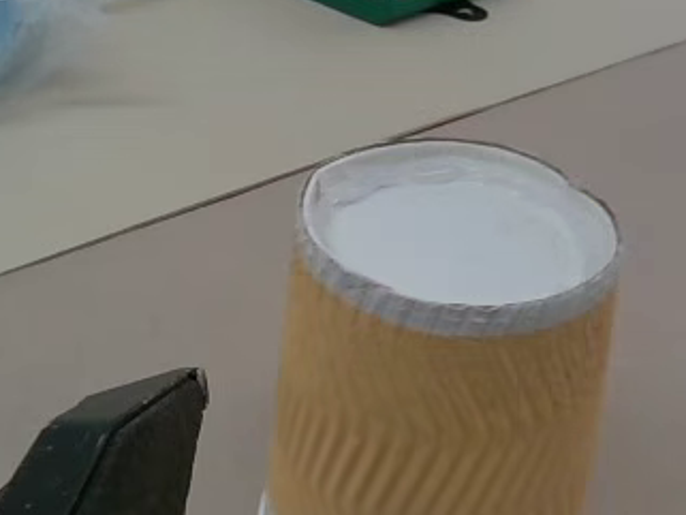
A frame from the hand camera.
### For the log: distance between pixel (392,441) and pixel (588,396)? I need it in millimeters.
35

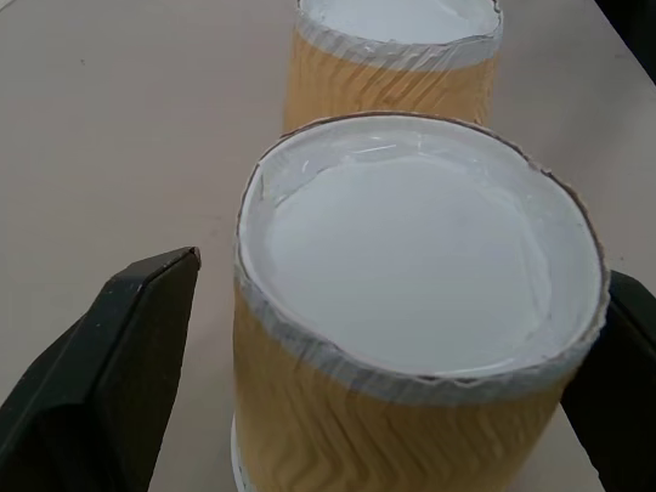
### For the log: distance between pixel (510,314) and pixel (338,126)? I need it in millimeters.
44

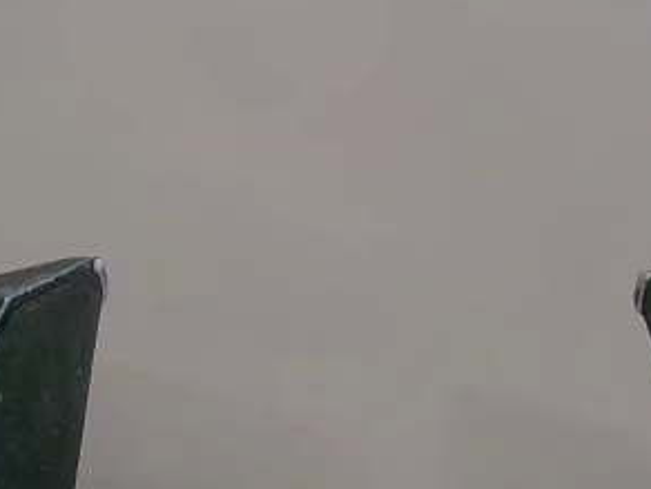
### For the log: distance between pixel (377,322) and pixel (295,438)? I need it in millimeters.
31

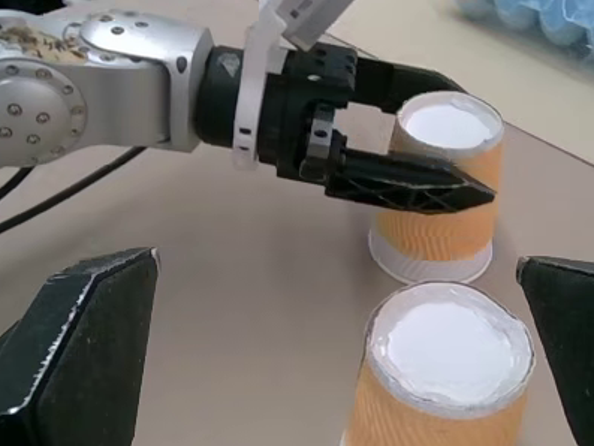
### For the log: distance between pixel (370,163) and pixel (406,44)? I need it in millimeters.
300

